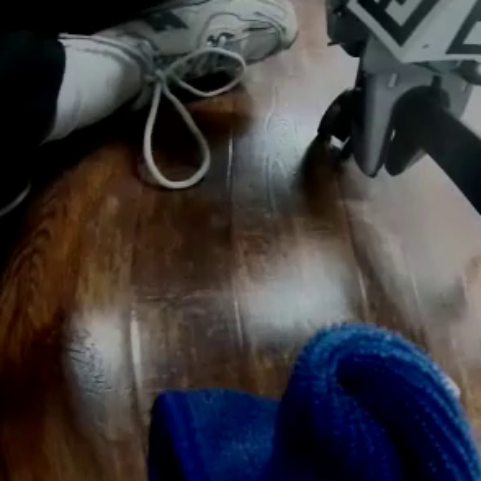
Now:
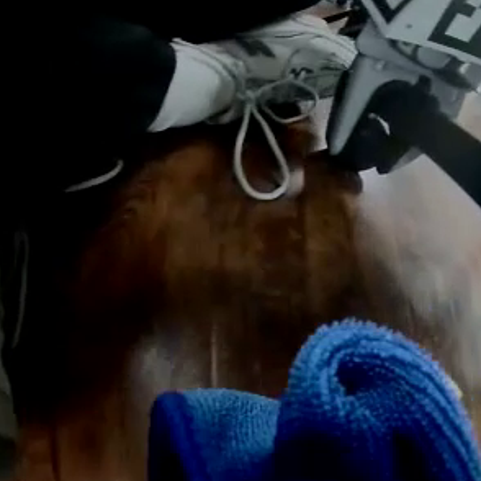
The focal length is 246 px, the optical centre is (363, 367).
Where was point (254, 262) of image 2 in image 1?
[173, 260]
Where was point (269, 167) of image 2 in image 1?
[187, 150]
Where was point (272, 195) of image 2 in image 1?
[190, 181]
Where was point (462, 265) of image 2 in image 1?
[422, 231]
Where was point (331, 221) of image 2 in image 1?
[262, 202]
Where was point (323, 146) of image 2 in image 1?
[253, 116]
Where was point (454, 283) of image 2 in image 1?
[413, 252]
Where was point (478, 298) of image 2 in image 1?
[442, 266]
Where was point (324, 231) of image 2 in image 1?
[253, 211]
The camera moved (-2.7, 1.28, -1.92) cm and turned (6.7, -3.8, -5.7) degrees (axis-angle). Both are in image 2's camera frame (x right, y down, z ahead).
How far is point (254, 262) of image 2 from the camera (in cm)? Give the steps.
In image 1: (173, 260)
Lens distortion: too large to triangulate
Depth ~ 16.1 cm
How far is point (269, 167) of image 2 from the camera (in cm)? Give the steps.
In image 1: (187, 150)
Lens distortion: too large to triangulate
Depth ~ 18.0 cm
